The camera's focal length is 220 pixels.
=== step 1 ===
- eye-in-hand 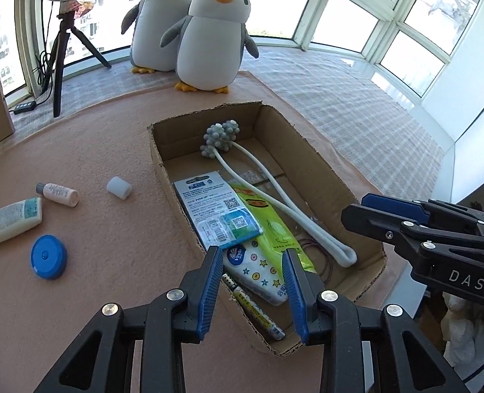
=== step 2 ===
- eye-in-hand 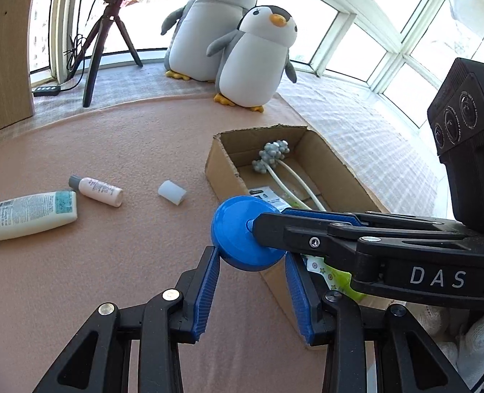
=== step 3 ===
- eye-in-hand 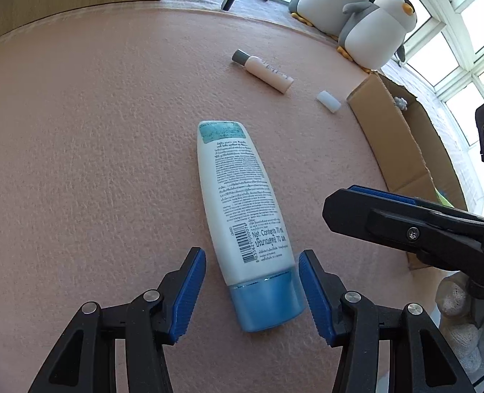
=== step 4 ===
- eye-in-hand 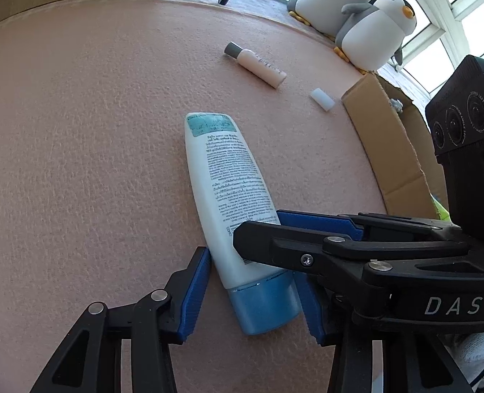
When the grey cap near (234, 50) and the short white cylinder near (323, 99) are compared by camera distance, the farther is the short white cylinder.
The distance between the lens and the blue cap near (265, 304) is 10.7 centimetres.
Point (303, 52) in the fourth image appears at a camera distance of 29.1 centimetres.
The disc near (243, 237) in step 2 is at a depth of 12.7 centimetres.
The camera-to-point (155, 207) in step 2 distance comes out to 23.6 centimetres.
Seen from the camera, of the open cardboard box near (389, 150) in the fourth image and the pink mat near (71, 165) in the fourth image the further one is the open cardboard box.
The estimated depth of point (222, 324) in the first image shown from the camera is 19.1 centimetres.
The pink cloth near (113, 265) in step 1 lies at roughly 19.5 centimetres from the camera.
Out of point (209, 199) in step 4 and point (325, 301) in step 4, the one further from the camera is point (209, 199) in step 4.
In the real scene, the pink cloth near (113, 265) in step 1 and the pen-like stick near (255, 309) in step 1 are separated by 14.8 centimetres, point to point.
